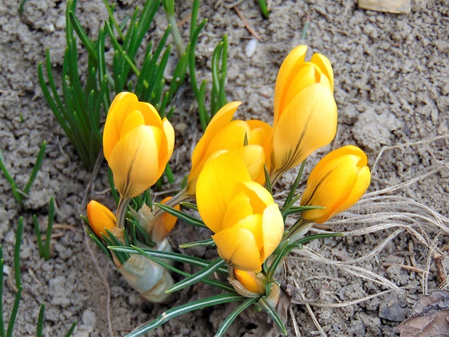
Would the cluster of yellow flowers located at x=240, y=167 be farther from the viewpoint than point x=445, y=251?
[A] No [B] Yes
[A] No
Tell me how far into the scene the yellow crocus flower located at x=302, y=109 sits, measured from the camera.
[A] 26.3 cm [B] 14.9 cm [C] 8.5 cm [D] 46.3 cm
[A] 26.3 cm
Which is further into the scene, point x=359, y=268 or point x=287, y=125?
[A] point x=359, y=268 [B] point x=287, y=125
[A] point x=359, y=268
